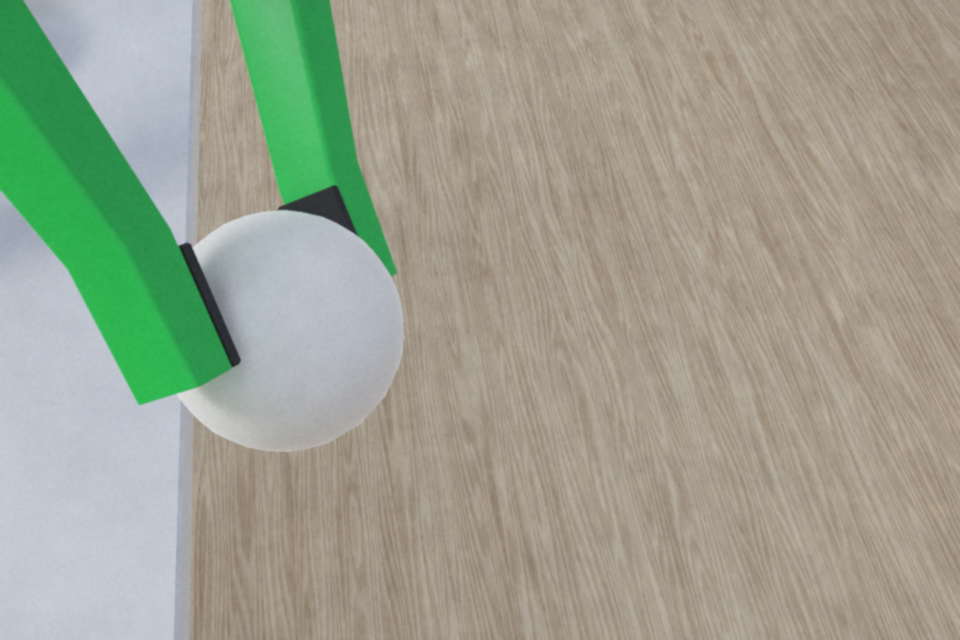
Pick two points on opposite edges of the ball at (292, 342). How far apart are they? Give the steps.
Physical size: about 4.1 cm
Opposite edges: (281, 451), (307, 214)
Apparent size = sqrt((307 - 281)^2 + (451 - 214)^2) = 238 px
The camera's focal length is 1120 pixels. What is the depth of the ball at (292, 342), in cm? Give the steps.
Distance from the camera = focal length * physical size / apparent size = 1120 * 4.1 / 238 = 19.3 cm
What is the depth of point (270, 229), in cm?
18.7
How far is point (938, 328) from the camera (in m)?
1.850
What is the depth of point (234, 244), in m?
0.185
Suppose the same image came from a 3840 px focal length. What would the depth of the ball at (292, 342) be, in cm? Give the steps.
Distance from the camera = focal length * physical size / apparent size = 3840 * 4.1 / 238 = 66.2 cm
